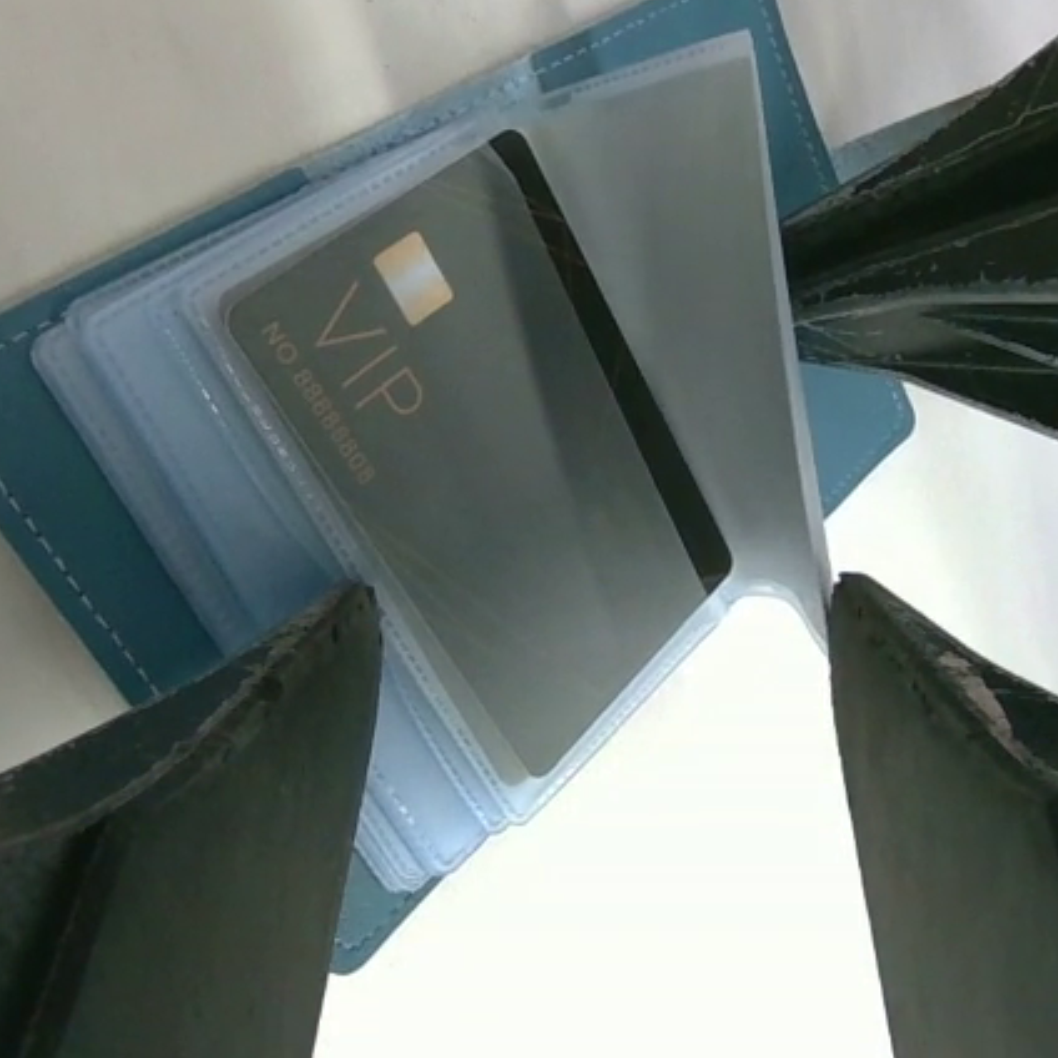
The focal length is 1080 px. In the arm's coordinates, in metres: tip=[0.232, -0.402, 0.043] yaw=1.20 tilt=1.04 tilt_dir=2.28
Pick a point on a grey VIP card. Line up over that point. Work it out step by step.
Grey VIP card: pixel (502, 465)
Where the gripper would land: (515, 586)
Offset right in the picture ≈ -0.002 m
Offset up in the picture ≈ 0.019 m
Picture right, in the arm's axes = (cos(yaw), sin(yaw)) = (cos(1.20), sin(1.20)) = (0.362, 0.932)
Picture up, in the arm's axes = (-sin(yaw), cos(yaw)) = (-0.932, 0.362)
Move = offset right * picture right + offset up * picture up = -0.002 * (0.362, 0.932) + 0.019 * (-0.932, 0.362) = (-0.018, 0.005) m
Target = tip + move = (0.232, -0.402) + (-0.018, 0.005) = (0.214, -0.397) m
Distance to move = sqrt((-0.018)^2 + 0.005^2) = 0.019 m
Lined up to begin with (within 0.02 m)? 0.019 < 0.02, so yes
